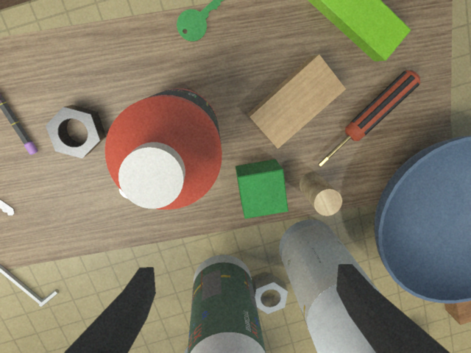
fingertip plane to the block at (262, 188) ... 16.7 cm.
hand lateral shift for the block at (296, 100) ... Right: 5.0 cm.
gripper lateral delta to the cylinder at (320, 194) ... Right: 6.8 cm.
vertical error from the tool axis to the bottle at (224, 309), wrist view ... Down: 9.8 cm.
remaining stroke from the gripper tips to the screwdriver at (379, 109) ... 19.2 cm.
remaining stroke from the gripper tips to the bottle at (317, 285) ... 10.7 cm.
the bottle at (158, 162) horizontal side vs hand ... Left.
